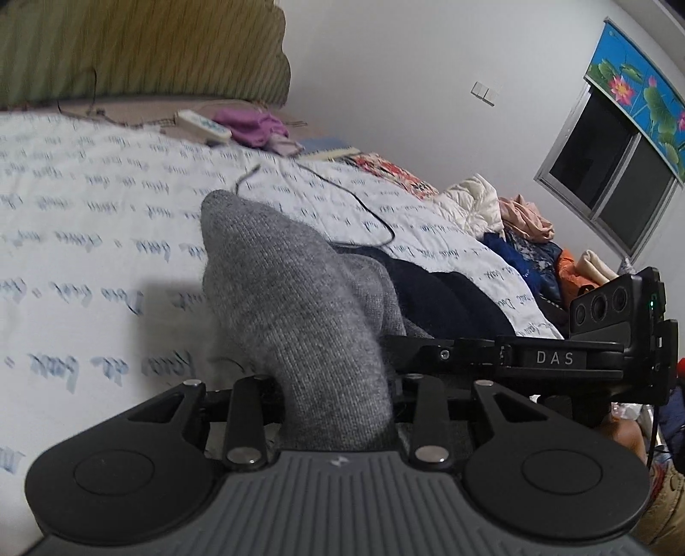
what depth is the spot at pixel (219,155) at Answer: 52 cm.
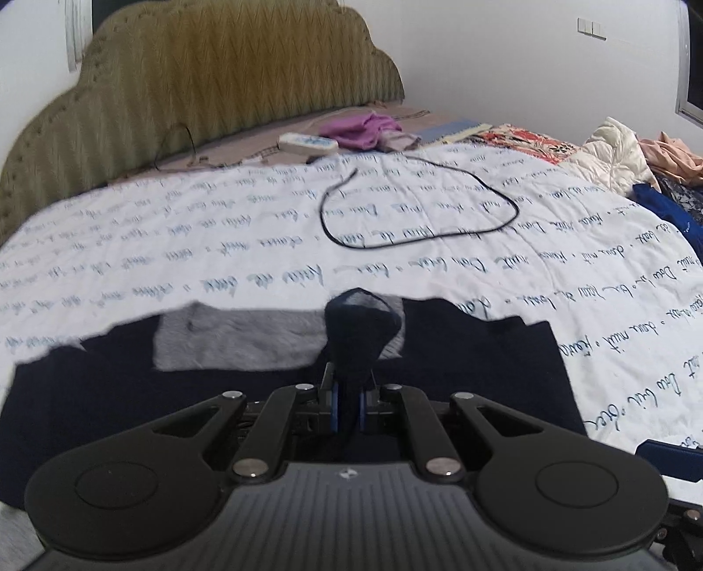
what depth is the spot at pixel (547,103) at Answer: 135 cm.
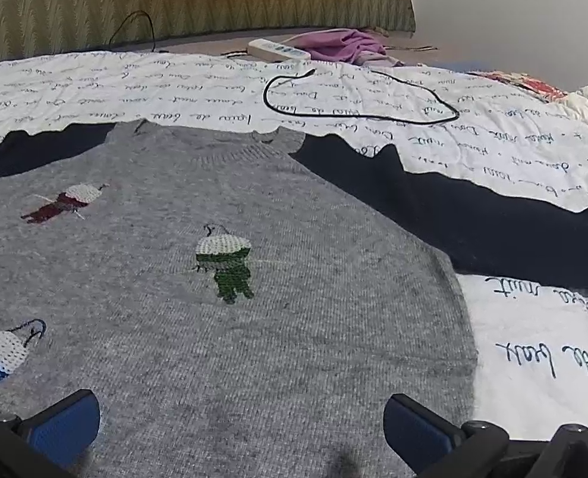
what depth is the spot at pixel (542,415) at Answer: 19 cm.
